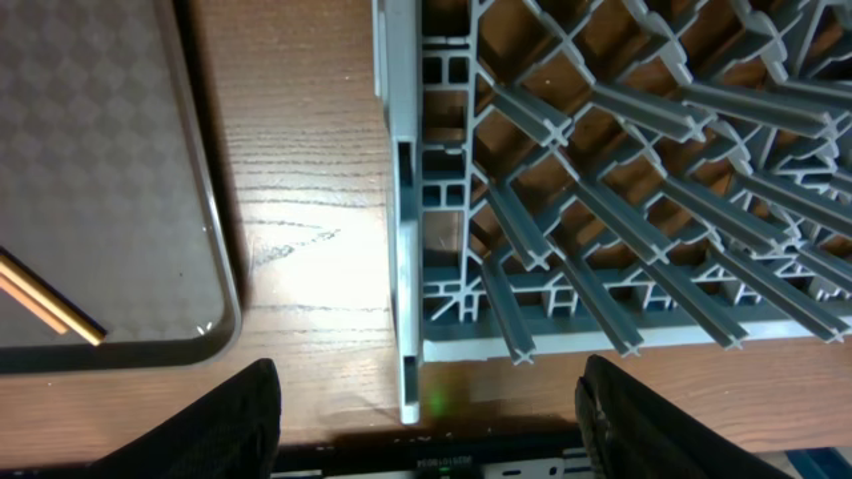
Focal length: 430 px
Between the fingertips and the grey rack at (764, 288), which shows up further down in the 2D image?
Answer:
the fingertips
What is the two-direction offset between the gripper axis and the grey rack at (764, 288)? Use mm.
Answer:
199mm to the right; 59mm down
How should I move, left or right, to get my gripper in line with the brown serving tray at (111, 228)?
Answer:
left
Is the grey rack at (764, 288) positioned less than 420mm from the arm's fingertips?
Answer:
yes
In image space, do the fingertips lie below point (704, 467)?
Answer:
no
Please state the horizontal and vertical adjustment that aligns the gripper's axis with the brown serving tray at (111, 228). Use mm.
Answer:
185mm to the left; 29mm down
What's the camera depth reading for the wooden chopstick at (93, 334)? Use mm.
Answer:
283mm
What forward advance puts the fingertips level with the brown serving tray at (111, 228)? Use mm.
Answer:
160mm
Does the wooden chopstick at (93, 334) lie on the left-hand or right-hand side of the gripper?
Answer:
left
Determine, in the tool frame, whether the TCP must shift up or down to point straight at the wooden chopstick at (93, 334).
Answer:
down
